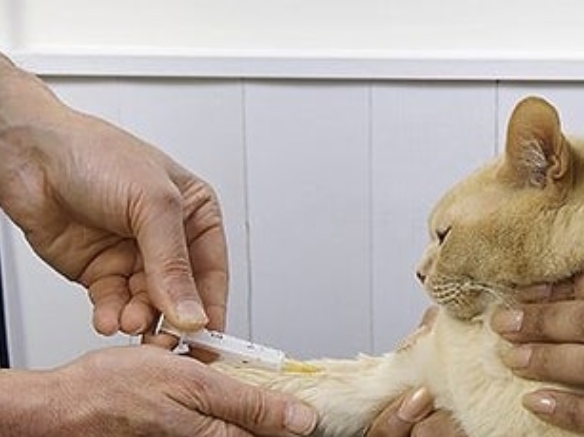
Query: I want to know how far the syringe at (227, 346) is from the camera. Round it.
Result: Around 80 cm.
